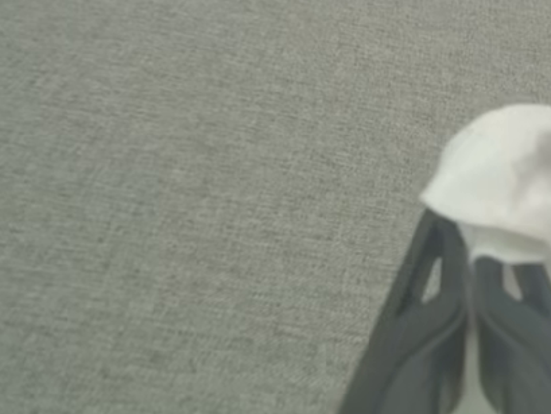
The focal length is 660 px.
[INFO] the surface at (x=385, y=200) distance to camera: 0.20 meters
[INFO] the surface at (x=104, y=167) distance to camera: 0.21 meters
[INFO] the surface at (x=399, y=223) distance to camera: 0.19 meters
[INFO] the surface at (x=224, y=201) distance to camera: 0.20 meters
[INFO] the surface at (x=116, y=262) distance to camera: 0.18 meters
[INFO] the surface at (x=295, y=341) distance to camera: 0.17 meters
